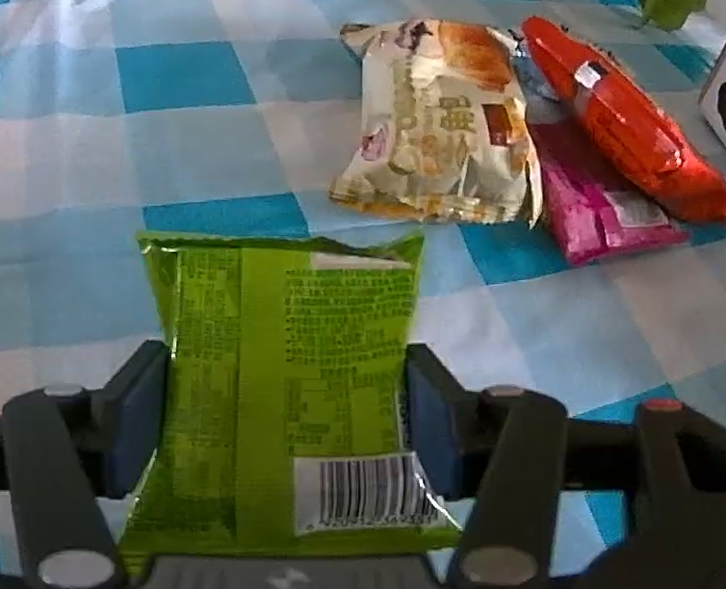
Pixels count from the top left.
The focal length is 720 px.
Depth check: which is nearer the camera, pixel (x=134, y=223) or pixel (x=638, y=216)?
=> pixel (x=134, y=223)
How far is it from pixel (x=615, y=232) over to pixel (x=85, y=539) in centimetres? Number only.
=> 24.5
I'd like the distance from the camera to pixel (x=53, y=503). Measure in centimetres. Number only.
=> 7.1
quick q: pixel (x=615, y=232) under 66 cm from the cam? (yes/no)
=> yes
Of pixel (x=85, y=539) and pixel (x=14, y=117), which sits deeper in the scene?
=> pixel (x=14, y=117)
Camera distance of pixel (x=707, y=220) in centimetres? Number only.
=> 30.2
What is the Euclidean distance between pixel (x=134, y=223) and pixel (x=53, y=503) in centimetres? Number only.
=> 18.0
